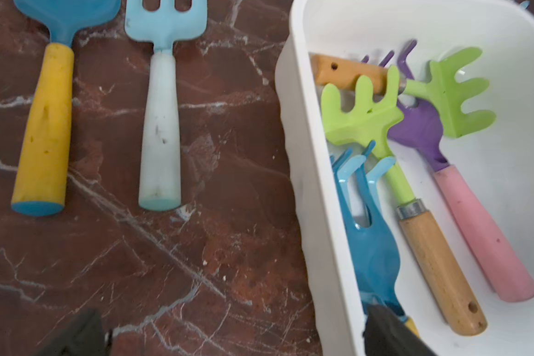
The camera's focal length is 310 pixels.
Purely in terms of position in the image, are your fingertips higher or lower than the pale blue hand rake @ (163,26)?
In the image, the fingertips appear lower than the pale blue hand rake @ (163,26).

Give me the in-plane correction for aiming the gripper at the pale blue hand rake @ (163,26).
Adjust 5.4 cm to the left and 5.8 cm up.

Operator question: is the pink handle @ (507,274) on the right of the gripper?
Yep.

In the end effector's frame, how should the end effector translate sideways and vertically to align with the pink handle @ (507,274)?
In the tool frame, pointing the fingers straight at the pink handle @ (507,274) calls for a shift of 20.4 cm to the right and 9.5 cm down.

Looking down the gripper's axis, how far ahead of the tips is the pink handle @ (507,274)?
10.3 cm ahead.

